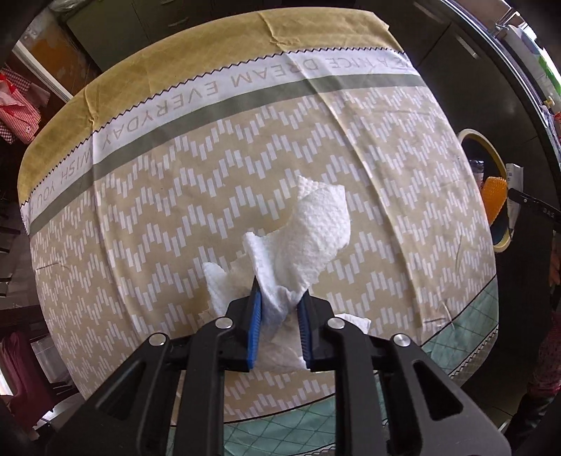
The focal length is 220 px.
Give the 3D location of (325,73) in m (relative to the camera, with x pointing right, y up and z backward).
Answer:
(0.051, 0.170, -0.185)

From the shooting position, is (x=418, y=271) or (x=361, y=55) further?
(x=361, y=55)

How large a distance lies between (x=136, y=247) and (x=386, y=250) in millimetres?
216

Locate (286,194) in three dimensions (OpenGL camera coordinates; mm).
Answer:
(7, 28, -169)

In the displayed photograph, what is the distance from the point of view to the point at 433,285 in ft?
0.545

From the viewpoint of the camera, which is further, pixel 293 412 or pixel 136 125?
pixel 136 125

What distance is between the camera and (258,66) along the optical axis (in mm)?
183

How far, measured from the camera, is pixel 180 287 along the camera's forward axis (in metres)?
0.157

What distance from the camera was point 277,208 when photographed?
16.7cm

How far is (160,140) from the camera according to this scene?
0.555 feet

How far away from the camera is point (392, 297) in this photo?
0.163 m

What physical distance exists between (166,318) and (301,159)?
0.177 m

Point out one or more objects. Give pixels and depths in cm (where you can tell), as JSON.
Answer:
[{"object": "patterned tablecloth", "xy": [175, 196], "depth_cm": 16.4}, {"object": "teal quilted cloth", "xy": [466, 326]}, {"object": "bin", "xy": [487, 147]}, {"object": "crumpled white paper towel", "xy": [312, 228], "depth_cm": 9.0}]

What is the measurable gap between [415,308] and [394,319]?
2.4 centimetres

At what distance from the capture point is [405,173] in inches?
6.96

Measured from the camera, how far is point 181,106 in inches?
6.82

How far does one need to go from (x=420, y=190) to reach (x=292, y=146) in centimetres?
13.2

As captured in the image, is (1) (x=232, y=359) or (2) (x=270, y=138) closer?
(1) (x=232, y=359)
